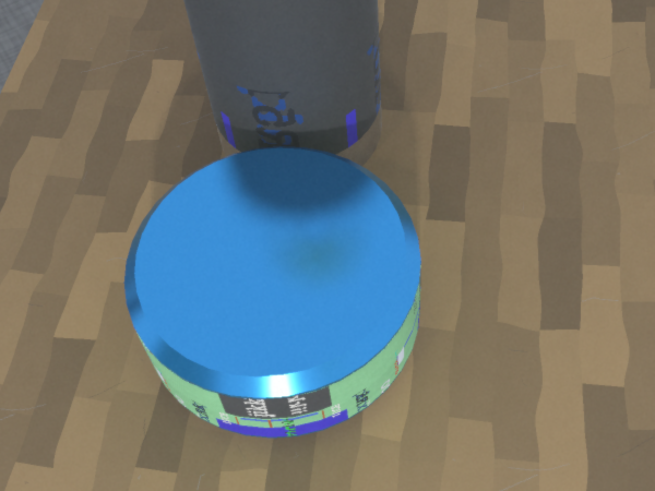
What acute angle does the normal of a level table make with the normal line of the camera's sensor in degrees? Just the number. 34
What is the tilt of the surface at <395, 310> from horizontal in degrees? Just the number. 44
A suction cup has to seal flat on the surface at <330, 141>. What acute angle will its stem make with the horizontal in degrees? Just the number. 0
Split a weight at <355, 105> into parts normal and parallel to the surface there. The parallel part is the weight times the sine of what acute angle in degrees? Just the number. 90
